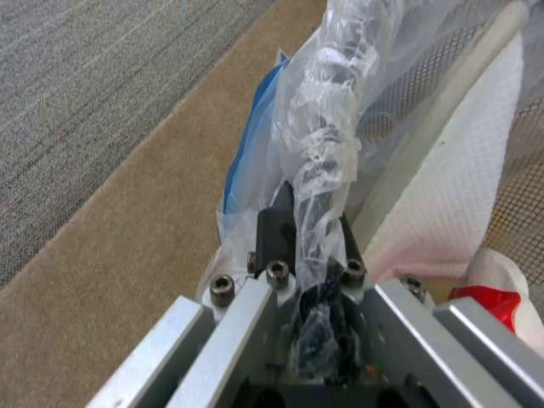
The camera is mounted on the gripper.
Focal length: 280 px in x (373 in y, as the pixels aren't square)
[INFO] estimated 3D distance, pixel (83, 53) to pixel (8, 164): 20.2 centimetres.
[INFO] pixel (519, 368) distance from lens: 6.0 centimetres.
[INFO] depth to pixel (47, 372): 31.9 centimetres.
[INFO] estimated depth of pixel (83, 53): 50.9 centimetres.
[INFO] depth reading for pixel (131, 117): 48.0 centimetres.
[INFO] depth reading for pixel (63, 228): 38.4 centimetres.
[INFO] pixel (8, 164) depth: 40.3 centimetres.
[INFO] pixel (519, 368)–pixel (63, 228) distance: 47.7 centimetres.
